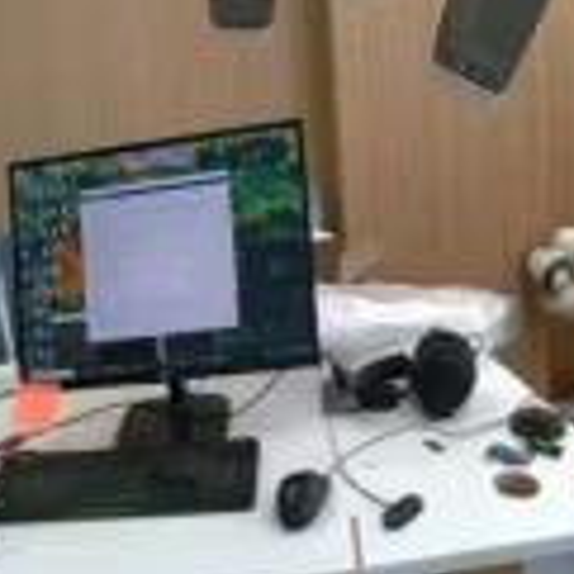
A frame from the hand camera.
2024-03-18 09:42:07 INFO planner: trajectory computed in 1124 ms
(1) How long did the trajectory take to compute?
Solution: It took 1124 ms to compute.
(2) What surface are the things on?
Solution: They are on a white desk.
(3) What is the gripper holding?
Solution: Nothing
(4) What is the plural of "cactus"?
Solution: Cacti or cactuses
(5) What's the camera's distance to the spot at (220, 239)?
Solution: 1.14 m.
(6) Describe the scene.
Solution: A blurry view of a white desk shows a switched-on monitor with a pale window open, along with a black keyboard and a mouse. Black headphones and several small objects lie on the right side, near a crumpled whitish plastic-like sheet or bag. Wood-look panels stand behind the desk, and two dark gripper fingers show at the top edge.
